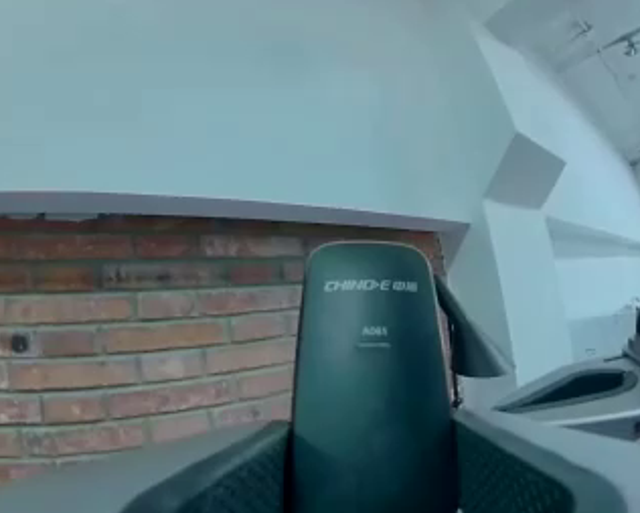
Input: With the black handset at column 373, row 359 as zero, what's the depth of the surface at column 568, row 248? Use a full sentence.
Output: The range offset of the surface at column 568, row 248 beyond the black handset at column 373, row 359 is 143.8 cm.
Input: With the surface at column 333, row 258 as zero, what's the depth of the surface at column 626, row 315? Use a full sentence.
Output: The range offset of the surface at column 626, row 315 beyond the surface at column 333, row 258 is 77.4 cm.
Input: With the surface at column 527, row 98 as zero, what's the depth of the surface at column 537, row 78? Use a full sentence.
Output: The range offset of the surface at column 537, row 78 beyond the surface at column 527, row 98 is 91.5 cm.
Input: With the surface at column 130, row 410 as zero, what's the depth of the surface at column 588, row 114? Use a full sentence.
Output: The range offset of the surface at column 588, row 114 beyond the surface at column 130, row 410 is 191.5 cm.
